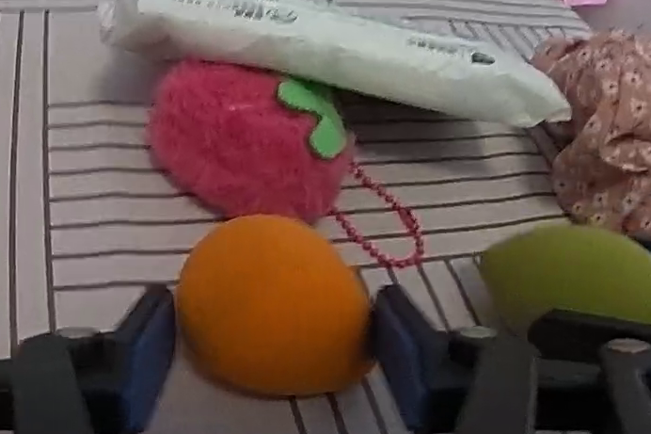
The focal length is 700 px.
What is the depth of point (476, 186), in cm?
22.7
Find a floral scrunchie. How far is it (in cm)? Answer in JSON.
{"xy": [626, 142], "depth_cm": 19.6}
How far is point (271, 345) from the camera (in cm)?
13.0
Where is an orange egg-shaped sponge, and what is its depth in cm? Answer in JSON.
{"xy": [272, 300], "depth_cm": 13.0}
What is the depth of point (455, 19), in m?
0.32
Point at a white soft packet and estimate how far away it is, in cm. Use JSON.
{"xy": [331, 36], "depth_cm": 18.7}
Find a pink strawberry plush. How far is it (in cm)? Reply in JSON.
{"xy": [246, 142], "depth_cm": 17.8}
